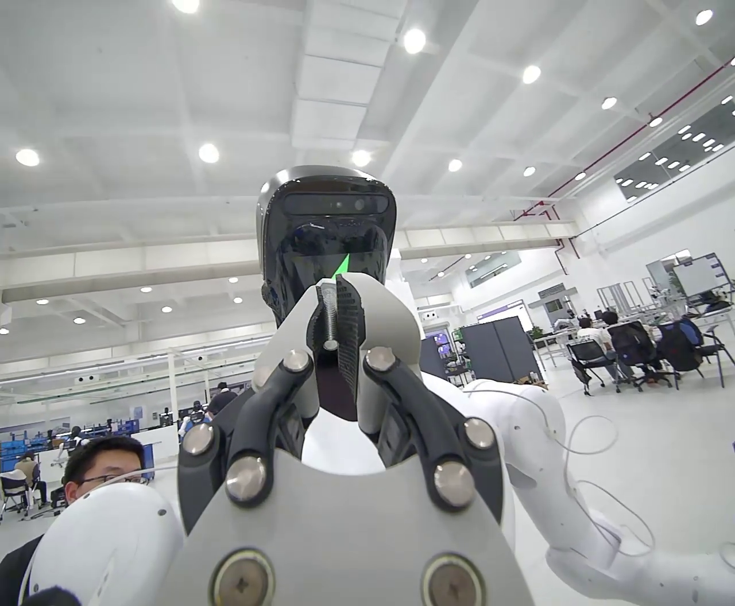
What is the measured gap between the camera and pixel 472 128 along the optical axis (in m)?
4.564

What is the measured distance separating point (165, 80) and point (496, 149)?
534.7 cm

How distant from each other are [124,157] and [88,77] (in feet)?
3.529

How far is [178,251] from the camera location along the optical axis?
5.070 metres

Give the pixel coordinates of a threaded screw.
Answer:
(328, 314)

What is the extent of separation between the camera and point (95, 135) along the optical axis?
3.296 m

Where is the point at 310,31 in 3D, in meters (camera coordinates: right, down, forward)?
(-0.420, -2.789, 2.786)

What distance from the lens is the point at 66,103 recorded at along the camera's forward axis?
2.875 meters

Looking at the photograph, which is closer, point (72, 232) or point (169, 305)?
point (72, 232)

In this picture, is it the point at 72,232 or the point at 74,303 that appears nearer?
the point at 72,232

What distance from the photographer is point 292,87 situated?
3436mm

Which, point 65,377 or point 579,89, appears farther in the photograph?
point 65,377

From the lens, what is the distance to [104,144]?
3.424m

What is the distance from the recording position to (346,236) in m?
0.304

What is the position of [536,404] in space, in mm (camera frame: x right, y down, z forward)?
(240, 144, 340)

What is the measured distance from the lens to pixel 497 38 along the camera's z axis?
324.7cm

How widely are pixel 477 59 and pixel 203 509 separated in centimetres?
498.7

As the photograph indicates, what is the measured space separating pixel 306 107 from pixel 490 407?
4211 millimetres
